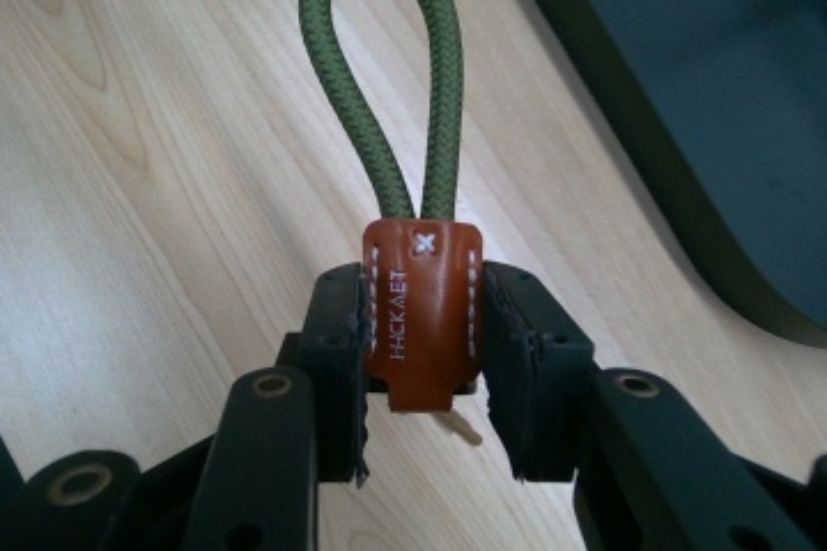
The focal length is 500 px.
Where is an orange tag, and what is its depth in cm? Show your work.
Location: (423, 253)
Edge pixels: (422, 221), (422, 409)
Size in the image = 409 - 221 = 188 px
Physical size ≈ 3.6 cm
Depth = focal length · physical size / size in the image = 500 · 3.6 / 188 = 9.6 cm
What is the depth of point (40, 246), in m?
0.20
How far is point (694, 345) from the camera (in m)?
0.21
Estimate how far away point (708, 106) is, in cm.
22.0
